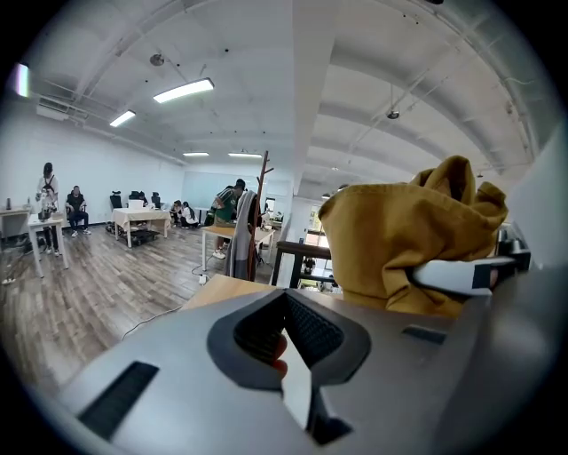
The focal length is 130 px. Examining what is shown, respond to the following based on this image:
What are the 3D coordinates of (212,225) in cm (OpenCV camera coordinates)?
(-121.8, 2.7, 219.5)

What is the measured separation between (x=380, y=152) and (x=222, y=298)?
5169mm

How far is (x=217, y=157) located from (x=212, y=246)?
3525 mm

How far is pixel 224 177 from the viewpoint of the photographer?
4694 millimetres

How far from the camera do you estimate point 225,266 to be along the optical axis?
114.6 centimetres

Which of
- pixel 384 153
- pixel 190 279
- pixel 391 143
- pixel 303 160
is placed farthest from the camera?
pixel 384 153

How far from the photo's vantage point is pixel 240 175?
469.7 cm

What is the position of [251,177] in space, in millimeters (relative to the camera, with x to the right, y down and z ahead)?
(-1120, -1725, 4737)

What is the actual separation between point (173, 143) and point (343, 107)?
18.719 ft

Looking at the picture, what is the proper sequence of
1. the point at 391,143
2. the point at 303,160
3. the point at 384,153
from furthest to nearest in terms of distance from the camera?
the point at 384,153 → the point at 391,143 → the point at 303,160

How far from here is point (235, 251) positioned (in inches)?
43.32

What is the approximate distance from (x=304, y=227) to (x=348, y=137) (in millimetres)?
4474

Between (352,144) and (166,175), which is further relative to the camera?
(166,175)

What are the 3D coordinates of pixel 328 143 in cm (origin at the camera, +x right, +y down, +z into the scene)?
(146.4, -250.3, 367.1)

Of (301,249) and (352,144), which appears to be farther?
(352,144)

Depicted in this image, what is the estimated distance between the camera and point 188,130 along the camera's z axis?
3.458m

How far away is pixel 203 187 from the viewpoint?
4699mm

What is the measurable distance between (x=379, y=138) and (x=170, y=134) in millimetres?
6859

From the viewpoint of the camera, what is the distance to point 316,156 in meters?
4.477

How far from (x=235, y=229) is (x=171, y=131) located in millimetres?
5380

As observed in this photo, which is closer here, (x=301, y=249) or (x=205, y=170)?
(x=301, y=249)

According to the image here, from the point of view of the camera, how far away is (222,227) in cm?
218.9

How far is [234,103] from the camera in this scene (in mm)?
2407
